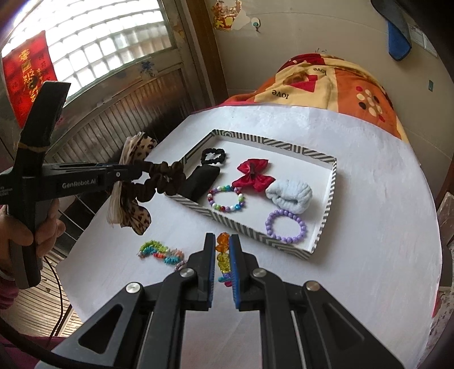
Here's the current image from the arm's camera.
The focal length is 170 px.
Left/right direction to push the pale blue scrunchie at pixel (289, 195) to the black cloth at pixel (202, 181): left.
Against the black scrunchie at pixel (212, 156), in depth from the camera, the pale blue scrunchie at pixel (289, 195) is closer.
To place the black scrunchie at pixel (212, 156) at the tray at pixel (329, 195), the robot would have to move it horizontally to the right in the image.
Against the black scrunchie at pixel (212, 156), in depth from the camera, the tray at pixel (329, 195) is closer.
